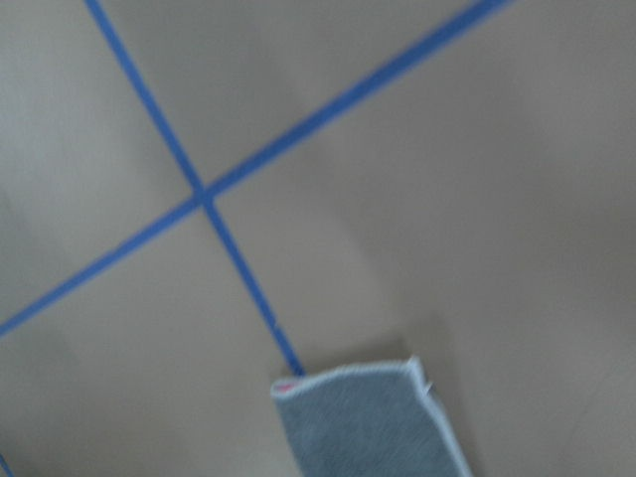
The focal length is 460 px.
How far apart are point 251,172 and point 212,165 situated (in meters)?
0.039

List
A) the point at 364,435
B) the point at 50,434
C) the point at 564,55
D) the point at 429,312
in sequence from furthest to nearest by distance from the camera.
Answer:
the point at 50,434
the point at 364,435
the point at 429,312
the point at 564,55

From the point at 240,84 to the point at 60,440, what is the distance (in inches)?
15.90

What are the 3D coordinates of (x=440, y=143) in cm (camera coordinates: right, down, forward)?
(7.4, -5.6, 27.6)

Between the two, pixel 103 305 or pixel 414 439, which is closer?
pixel 414 439

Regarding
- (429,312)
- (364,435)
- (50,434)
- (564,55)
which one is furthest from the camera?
(50,434)

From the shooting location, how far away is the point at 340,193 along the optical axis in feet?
1.000

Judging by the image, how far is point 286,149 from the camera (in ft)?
1.005

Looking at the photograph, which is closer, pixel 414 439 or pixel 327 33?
pixel 327 33

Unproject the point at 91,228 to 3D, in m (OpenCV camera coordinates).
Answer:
(-0.190, -0.007, 0.385)

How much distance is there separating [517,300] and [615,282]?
5.3 cm

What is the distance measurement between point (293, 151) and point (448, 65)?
0.357 ft

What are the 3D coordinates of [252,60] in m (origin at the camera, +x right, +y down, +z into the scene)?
(-0.044, -0.119, 0.308)

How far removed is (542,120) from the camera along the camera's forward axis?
255 millimetres

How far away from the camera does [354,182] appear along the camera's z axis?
0.300 metres

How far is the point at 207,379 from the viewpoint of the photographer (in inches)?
15.05

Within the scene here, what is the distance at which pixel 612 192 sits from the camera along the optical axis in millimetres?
250

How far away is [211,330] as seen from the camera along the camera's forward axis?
0.367 metres

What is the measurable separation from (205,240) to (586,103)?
0.262m

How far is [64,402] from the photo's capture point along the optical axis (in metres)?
0.449

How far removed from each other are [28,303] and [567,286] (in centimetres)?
45.1

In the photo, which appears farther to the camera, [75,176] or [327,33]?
[75,176]

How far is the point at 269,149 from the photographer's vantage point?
31.1cm
